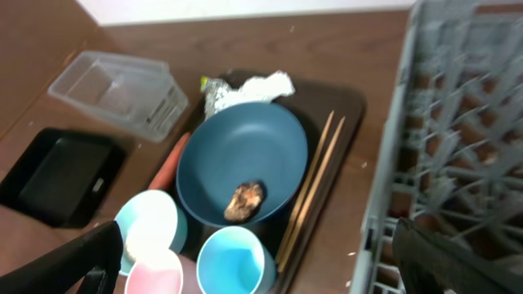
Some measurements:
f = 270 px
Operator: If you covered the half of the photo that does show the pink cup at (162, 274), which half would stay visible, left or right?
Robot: right
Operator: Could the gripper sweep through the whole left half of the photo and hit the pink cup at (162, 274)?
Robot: yes
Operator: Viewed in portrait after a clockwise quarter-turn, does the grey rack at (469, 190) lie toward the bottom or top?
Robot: bottom
